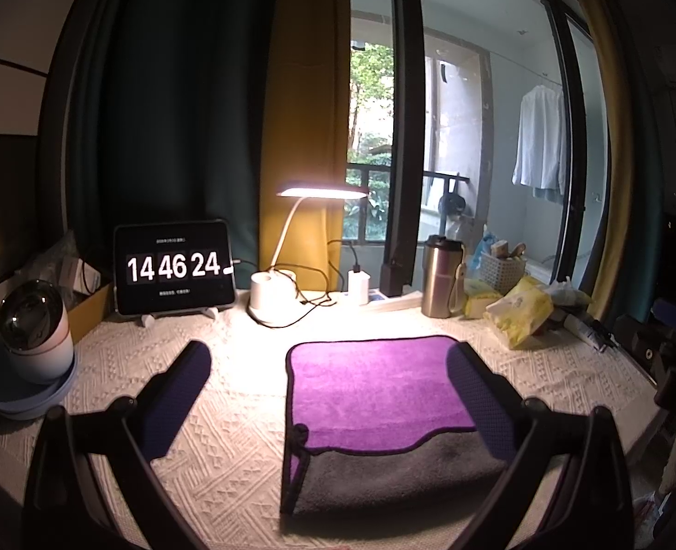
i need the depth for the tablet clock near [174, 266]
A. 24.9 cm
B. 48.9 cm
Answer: B.
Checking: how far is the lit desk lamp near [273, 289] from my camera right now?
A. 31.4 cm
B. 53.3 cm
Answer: B.
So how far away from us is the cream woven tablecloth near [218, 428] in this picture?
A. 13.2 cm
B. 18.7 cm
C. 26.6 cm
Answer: C.
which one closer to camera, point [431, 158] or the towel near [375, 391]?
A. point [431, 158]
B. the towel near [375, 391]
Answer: B.
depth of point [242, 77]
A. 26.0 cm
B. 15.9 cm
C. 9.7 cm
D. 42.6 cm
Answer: D.
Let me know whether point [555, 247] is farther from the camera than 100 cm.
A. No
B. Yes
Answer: B.
